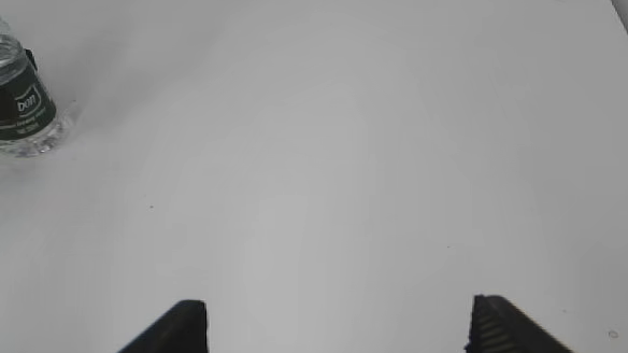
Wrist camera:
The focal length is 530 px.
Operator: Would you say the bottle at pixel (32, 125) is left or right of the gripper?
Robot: left
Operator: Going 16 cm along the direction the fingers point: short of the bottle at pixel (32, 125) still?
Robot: yes
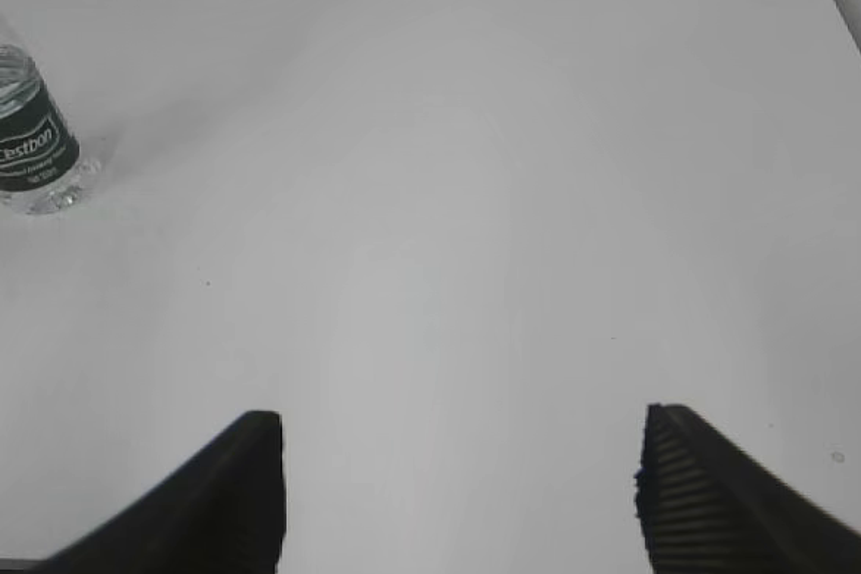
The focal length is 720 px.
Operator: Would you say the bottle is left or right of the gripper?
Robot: left
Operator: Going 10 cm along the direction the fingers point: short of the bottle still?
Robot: yes
